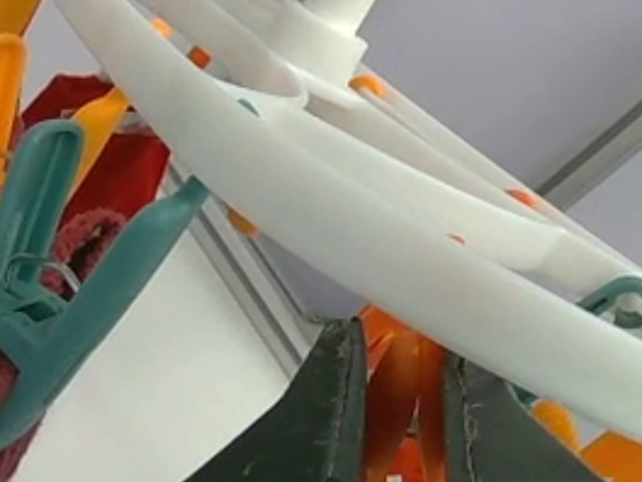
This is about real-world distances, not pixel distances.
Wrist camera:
Prompt: Compute the norm of the vector from pixel 229,261 to pixel 531,446. Tell me briefly.
Response: I get 32.8 inches.

Prompt: Compute the norm of the vector from pixel 558,96 to pixel 521,376. Tell me briefly.
Response: I get 28.3 inches.

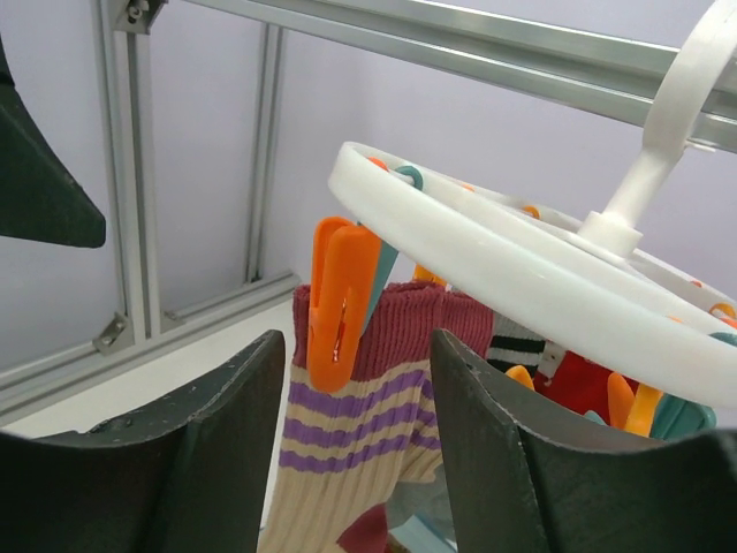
Prompt: Compute the norm of the vector from pixel 347,63 to pixel 394,472. Tell me briefly.
Response: I get 23.0 inches.

Prompt: Compute the norm of the vector from pixel 422,387 to pixel 531,287. Tell me briefly.
Response: I get 6.8 inches.

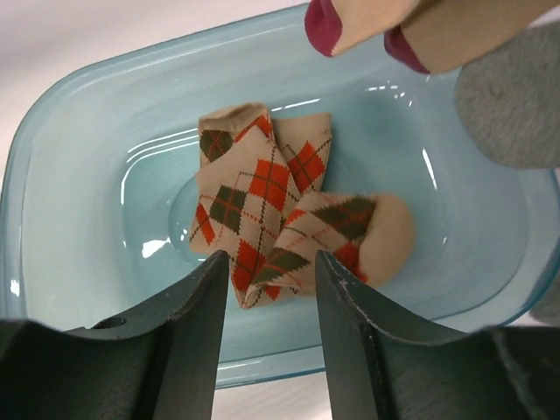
Prompt: Compute the norm of the vector from pixel 171,95 to pixel 506,79. Tell me briefly.
Response: I get 9.9 inches.

Prompt: Compute the norm of the vector from pixel 125,75 to pixel 73,75. Tell me briefly.
Response: I get 1.6 inches.

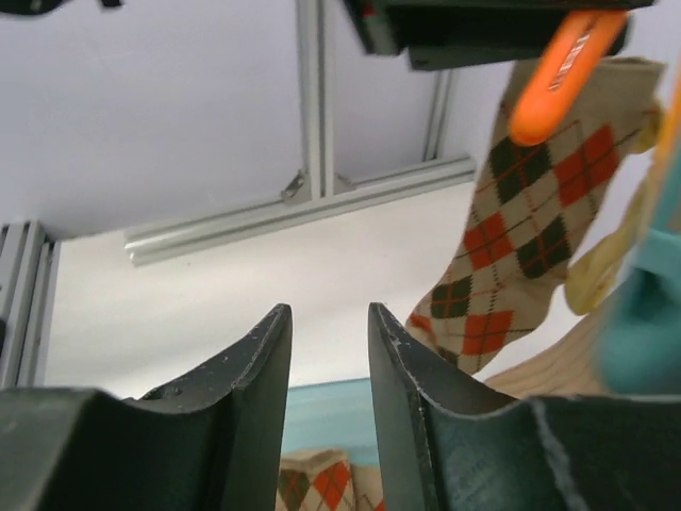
Prompt: Compute the norm of the vector from pixel 492,81 to pixel 634,42. Tell me briefly.
Response: I get 9.8 inches.

Prompt: Compute the norm of the vector from pixel 330,303 to pixel 62,50. Tell me briefly.
Response: I get 19.1 inches.

